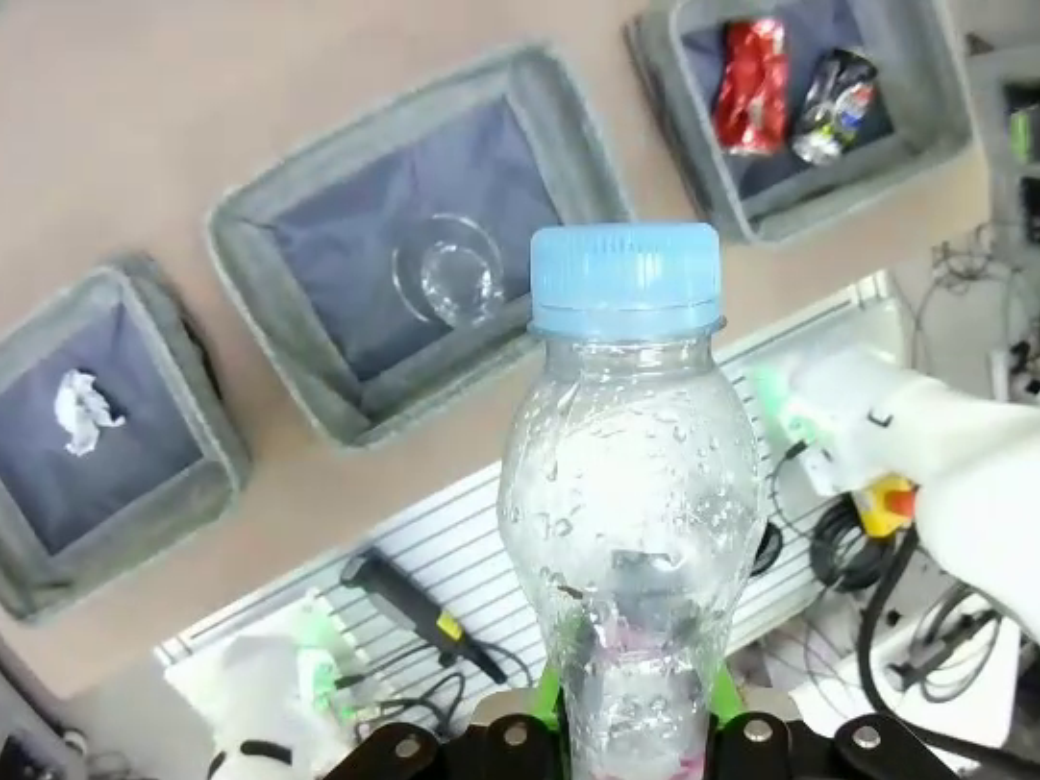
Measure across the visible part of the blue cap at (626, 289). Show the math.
Actual span ≈ 1.7 cm
Edge pixels: (626, 223), (626, 341)
Apparent span = 341 - 223 = 118 px
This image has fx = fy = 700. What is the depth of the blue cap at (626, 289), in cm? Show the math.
Depth = focal length * actual span / apparent span = 700 * 1.7 / 118 = 10.1 cm
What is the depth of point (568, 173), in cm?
53.6
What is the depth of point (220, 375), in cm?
52.2
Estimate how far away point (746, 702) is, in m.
0.119
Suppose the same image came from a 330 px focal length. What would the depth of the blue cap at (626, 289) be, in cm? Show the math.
Depth = focal length * actual span / apparent span = 330 * 1.7 / 118 = 4.8 cm
